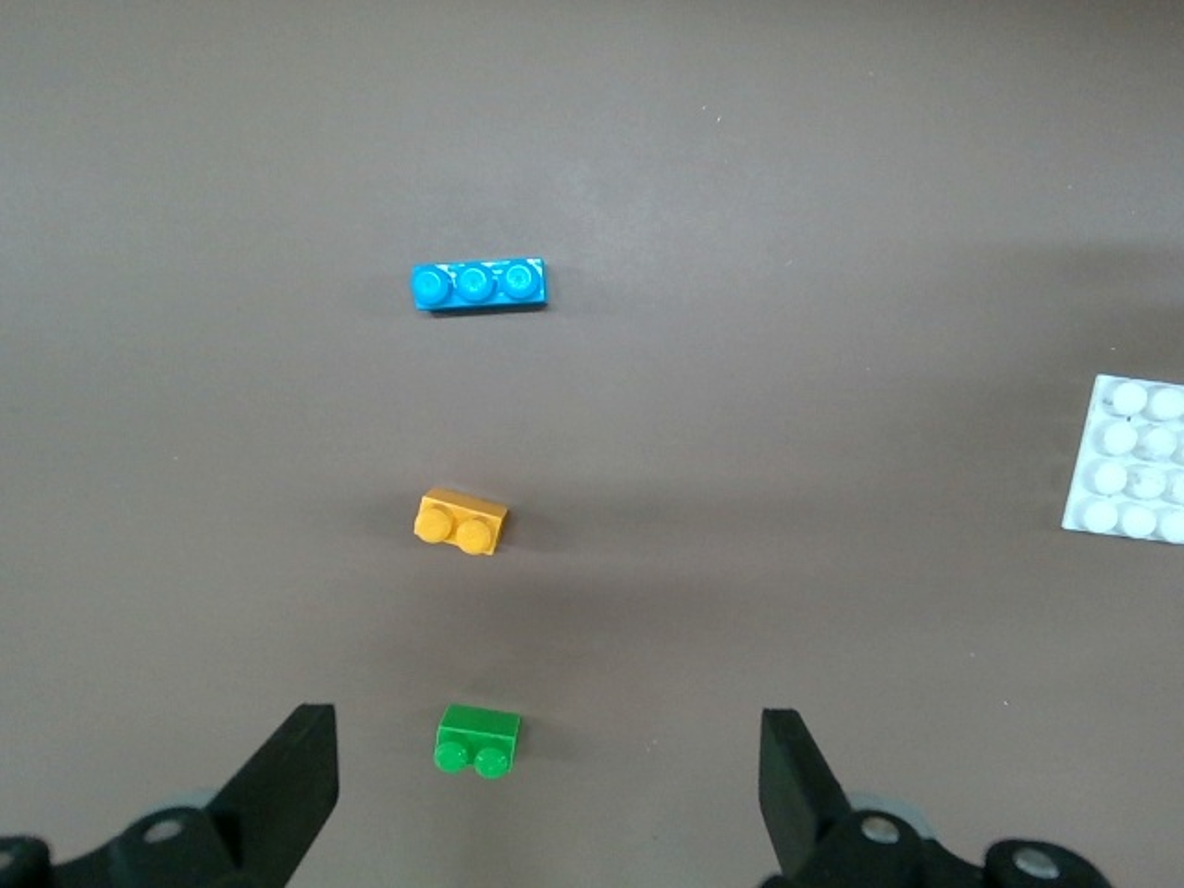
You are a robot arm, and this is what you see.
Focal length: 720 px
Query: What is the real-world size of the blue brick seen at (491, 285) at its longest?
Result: About 9.3 cm.
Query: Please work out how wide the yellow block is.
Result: I'd say 6.0 cm.
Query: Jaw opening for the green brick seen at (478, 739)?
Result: It's about 6.3 cm across.
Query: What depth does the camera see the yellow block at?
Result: It's 54.1 cm away.
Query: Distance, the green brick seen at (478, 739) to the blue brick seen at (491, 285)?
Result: Somewhere around 35.1 cm.
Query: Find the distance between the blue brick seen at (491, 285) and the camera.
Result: About 50.5 cm from the camera.
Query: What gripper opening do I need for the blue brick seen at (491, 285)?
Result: Maybe 3.4 cm.
